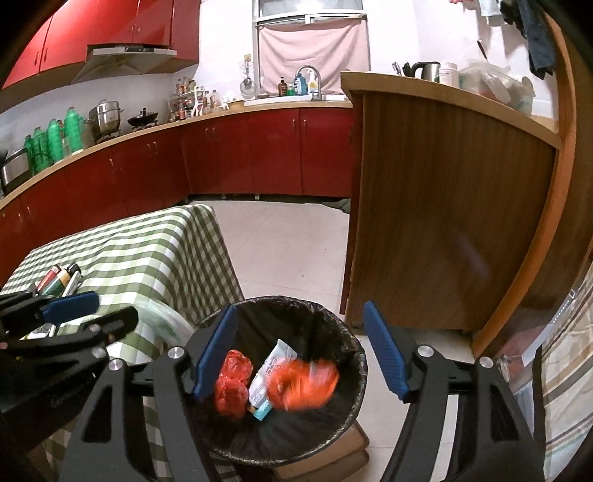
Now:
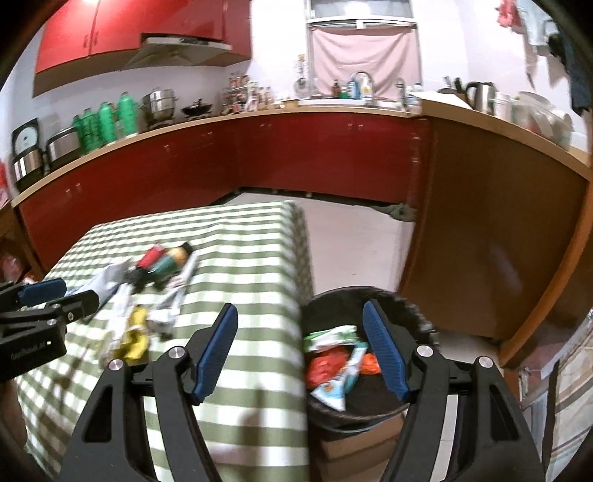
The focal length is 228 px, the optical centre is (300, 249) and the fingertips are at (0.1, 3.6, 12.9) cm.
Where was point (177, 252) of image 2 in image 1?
[64, 274]
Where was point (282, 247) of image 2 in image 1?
[155, 260]
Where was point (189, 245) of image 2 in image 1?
[77, 265]
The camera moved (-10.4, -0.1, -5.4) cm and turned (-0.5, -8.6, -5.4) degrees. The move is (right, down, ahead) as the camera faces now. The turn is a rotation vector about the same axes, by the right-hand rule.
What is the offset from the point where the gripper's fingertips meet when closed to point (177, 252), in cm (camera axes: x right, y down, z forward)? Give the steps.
Match in image 1: (64, 274)
Lens distortion: too large to triangulate
Depth ≈ 24.5 cm
Right of the camera ≈ -14.7 cm
Down from the camera ≈ 0.3 cm
From the fingertips = (right, down, depth) - fingertips = (-14.7, 0.3, 24.5) - (0.1, 3.6, 12.9) = (-14.8, -3.3, 11.6) cm
Is that point where the fingertips would close? no
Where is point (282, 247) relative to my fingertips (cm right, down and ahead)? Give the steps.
Match in image 1: (155, 260)
Lens distortion: too large to triangulate
Depth ≈ 29.2 cm
Right of the camera = (x - centre x) * depth / focal length = (282 - 300) * 29.2 / 228 = -2.3 cm
Down from the camera = (y - centre y) * depth / focal length = (247 - 249) * 29.2 / 228 = -0.3 cm
From the fingertips = (right, down, depth) - fingertips = (-2.3, -0.3, 29.2) - (0.1, 3.6, 12.9) = (-2.4, -3.9, 16.3) cm
Is that point where the fingertips would close? no
